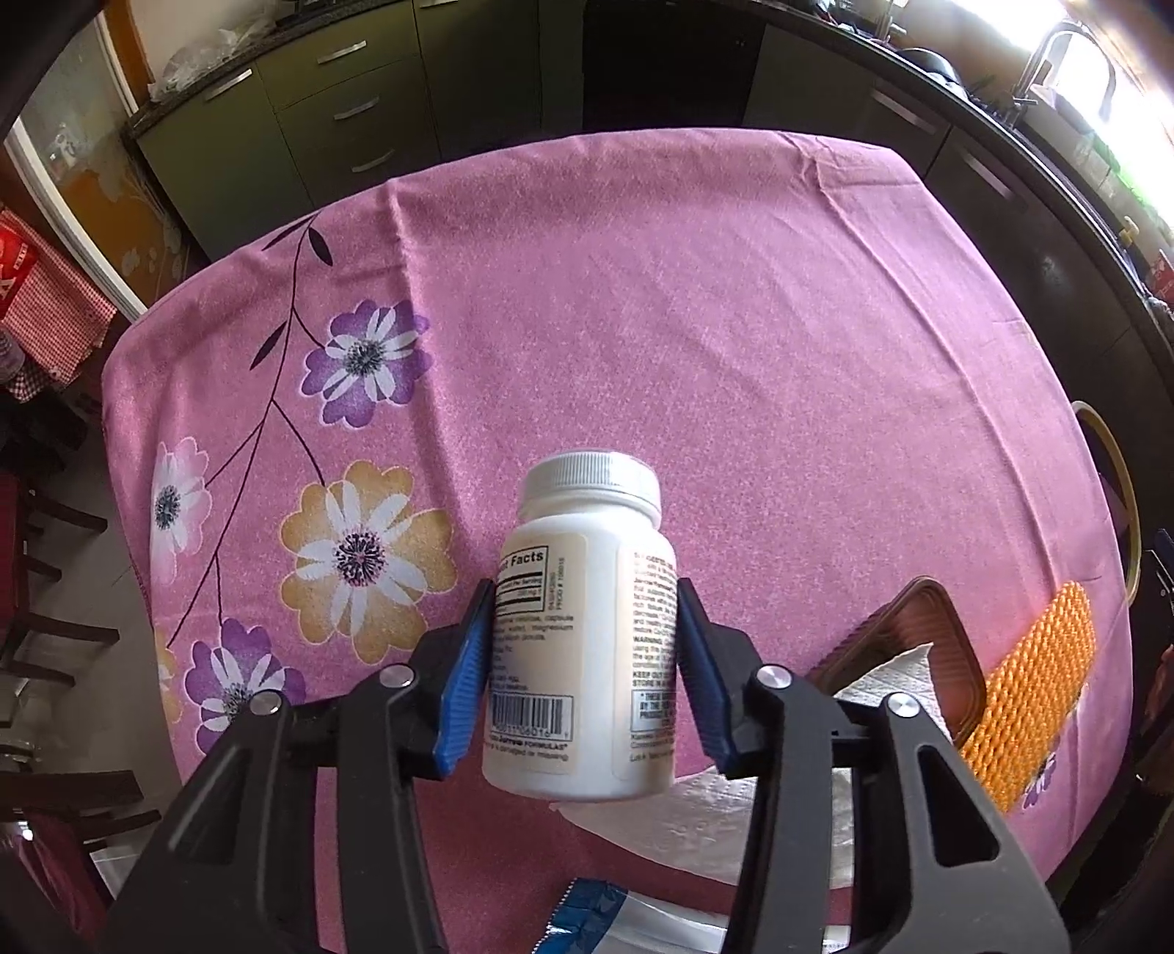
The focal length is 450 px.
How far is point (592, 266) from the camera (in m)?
0.193
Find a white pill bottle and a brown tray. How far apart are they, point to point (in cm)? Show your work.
White pill bottle: pixel (580, 713), depth: about 8.4 cm
Brown tray: pixel (923, 614), depth: about 11.6 cm
Difference across the image: about 11.5 cm
Depth difference = 11.6 - 8.4 = 3.2 cm
Distance = sqrt(difference across the image^2 + depth difference^2) = sqrt(11.5^2 + 3.2^2) = 11.9 cm
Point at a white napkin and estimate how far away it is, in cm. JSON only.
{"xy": [695, 826], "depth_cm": 9.3}
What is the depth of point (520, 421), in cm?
16.4
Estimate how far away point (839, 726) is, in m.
0.063
